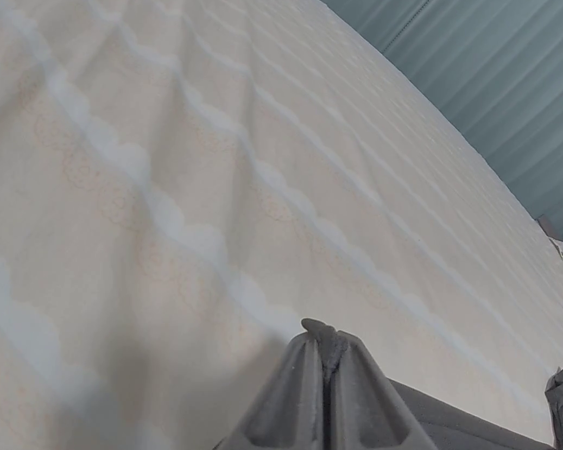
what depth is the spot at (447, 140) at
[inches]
26.2 in.
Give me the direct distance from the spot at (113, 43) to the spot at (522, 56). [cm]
Close to 159.0 cm.
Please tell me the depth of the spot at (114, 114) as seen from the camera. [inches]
Its depth is about 5.5 in.
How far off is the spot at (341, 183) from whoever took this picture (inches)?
About 9.1 in from the camera.
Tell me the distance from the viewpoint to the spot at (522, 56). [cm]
89.2 cm, roughly.
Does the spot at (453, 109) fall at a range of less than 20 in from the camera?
Nope
